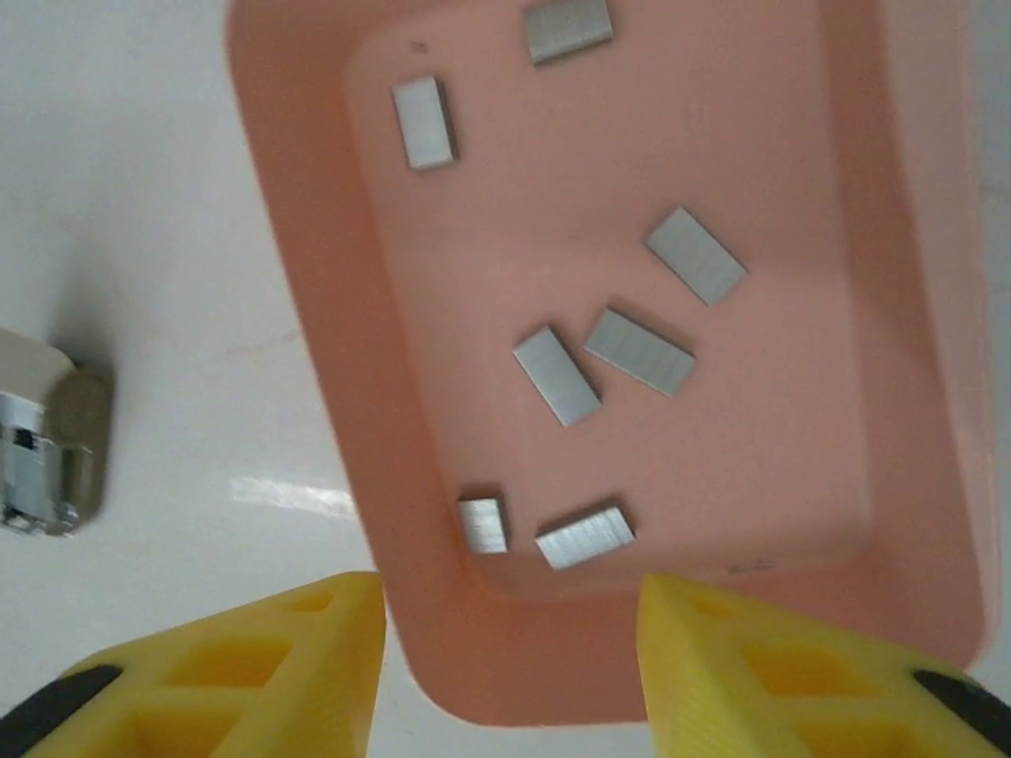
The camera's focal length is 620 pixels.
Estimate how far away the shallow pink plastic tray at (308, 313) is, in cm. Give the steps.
True size ≈ 16.0 cm
Edges: (599, 47), (635, 718)
Size in pixels = √((635 − 599)² + (718 − 47)²) = 672 px
Depth = focal length × true size ÷ size in pixels = 620 × 16.0 ÷ 672 = 14.8 cm
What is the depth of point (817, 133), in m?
0.15
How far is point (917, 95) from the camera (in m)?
0.12
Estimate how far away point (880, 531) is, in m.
0.16
